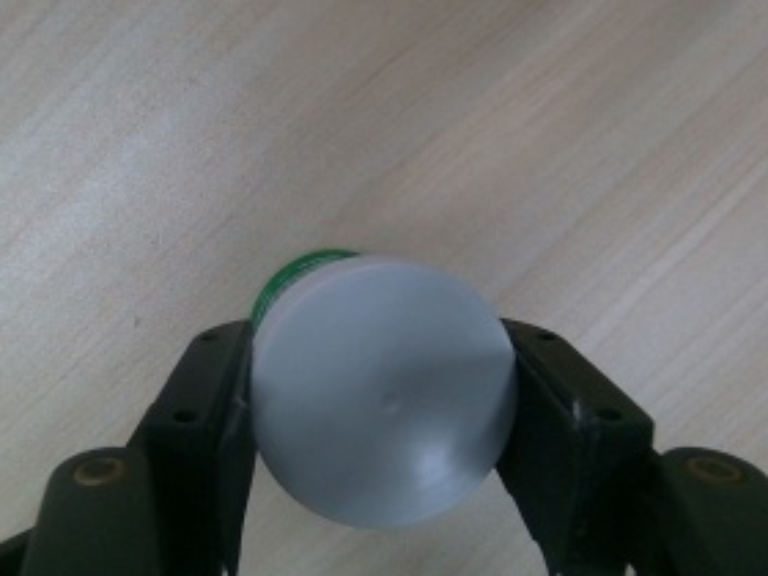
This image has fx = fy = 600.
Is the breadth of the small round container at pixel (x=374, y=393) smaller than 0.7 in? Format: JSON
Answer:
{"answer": false}
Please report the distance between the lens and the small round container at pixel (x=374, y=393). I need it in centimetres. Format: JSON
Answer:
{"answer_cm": 8.3}
